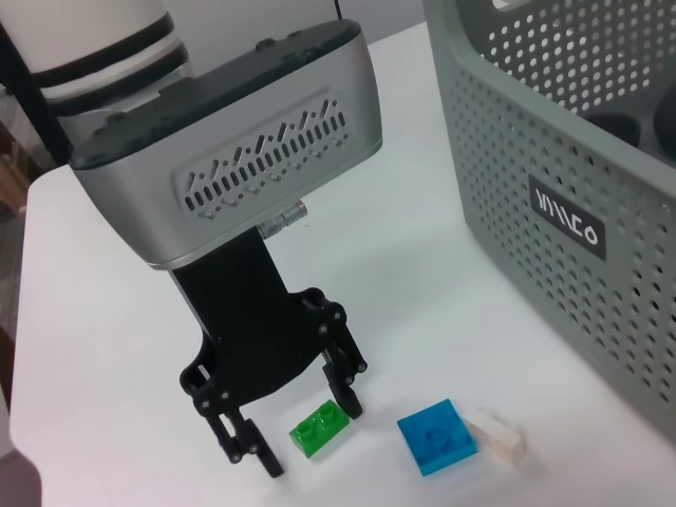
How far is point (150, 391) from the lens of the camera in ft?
1.408

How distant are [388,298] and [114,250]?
27.5 centimetres

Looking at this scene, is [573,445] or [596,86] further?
[596,86]

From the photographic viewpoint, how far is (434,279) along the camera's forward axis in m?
0.437

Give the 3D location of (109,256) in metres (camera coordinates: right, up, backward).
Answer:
(-0.208, 0.001, -0.570)

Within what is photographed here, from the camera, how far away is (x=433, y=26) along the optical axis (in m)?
0.349

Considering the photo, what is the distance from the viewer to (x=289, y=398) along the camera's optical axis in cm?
39.2

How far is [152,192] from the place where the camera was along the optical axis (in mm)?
208

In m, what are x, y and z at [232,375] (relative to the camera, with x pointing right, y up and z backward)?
(-0.049, -0.052, -0.284)

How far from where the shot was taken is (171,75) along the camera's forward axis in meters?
0.255

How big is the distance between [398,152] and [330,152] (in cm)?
34.8

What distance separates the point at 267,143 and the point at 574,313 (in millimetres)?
197

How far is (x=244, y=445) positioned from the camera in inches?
12.78

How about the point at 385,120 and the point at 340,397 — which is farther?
the point at 385,120

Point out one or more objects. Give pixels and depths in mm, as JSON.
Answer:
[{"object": "small white block", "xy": [499, 437], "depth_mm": 324}, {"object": "small green block", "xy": [319, 428], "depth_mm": 359}]

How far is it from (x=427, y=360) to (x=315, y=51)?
8.82 inches

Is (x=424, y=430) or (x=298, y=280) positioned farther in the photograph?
(x=298, y=280)

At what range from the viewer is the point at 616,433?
321 mm
